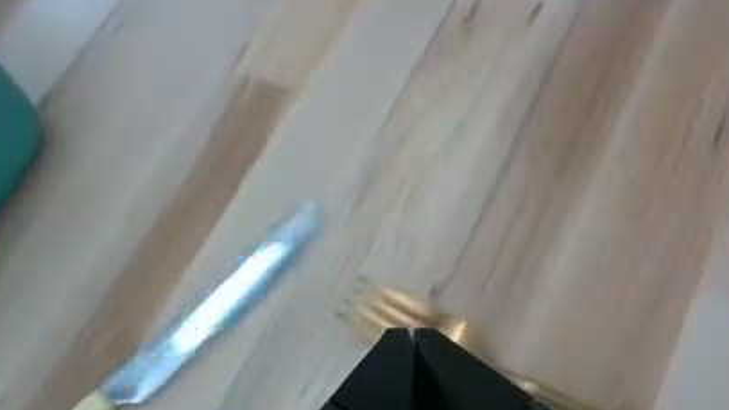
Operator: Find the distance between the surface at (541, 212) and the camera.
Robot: 21.6 centimetres.
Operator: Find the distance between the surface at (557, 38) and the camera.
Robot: 25.1 centimetres.
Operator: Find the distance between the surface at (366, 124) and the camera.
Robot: 25.1 centimetres.
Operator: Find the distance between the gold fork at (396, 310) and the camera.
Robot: 21.0 centimetres.
